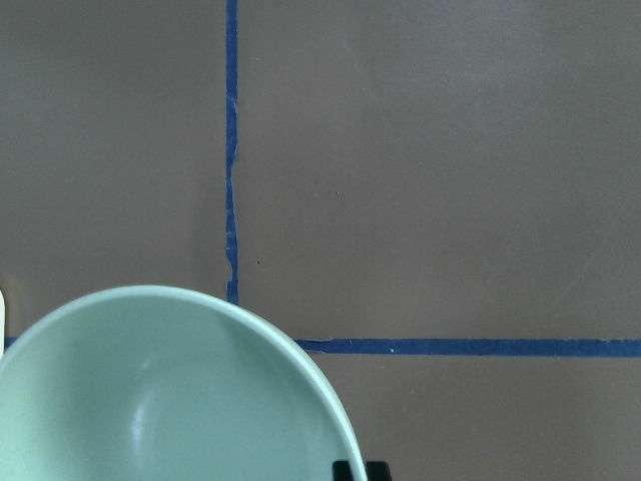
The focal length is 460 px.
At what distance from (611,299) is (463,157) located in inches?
4.57

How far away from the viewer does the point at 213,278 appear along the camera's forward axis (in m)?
0.340

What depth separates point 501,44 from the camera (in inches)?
11.34

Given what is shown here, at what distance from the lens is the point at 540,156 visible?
276mm

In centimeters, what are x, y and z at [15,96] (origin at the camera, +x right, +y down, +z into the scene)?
(-28.2, -13.1, 42.5)

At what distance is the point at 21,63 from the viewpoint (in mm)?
426

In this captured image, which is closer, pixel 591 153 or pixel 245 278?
pixel 591 153

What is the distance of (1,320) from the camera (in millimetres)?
400

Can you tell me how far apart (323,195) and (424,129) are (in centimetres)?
7.9

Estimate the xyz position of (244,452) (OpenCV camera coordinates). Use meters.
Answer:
(-0.030, 0.083, 0.181)

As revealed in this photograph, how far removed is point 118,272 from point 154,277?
35 mm

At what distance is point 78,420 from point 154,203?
20.9 cm

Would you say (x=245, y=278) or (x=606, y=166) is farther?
(x=245, y=278)

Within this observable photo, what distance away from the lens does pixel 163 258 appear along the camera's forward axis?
1.169 feet

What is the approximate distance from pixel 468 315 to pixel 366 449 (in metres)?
0.107

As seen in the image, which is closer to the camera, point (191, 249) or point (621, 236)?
point (621, 236)

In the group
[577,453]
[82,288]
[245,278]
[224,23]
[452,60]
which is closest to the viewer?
[577,453]

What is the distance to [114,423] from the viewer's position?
0.186 meters

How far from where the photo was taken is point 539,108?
0.911ft

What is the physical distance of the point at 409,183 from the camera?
0.300 meters

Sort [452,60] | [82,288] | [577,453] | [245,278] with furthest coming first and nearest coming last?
[82,288]
[245,278]
[452,60]
[577,453]

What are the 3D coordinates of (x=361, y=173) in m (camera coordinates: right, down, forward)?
(0.026, -0.044, 0.311)

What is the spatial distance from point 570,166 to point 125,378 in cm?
25.8
